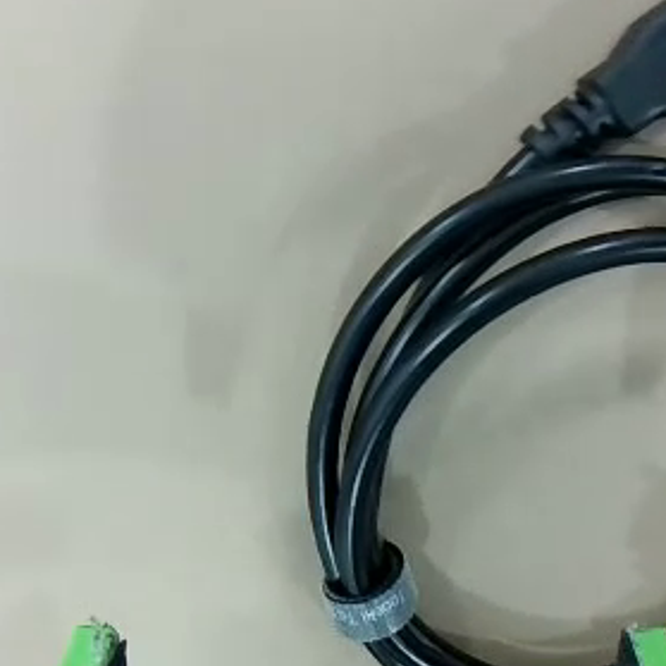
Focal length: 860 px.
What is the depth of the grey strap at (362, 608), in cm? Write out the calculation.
True size ≈ 1.9 cm
Edge pixels: (333, 622), (415, 584)
Size in pixels = √((415 - 333)² + (622 - 584)²) = 90 px
Depth = focal length · true size / size in pixels = 860 · 1.9 / 90 = 18.2 cm
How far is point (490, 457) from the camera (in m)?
0.191
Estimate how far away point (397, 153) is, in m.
0.169
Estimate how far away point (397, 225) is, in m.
0.174
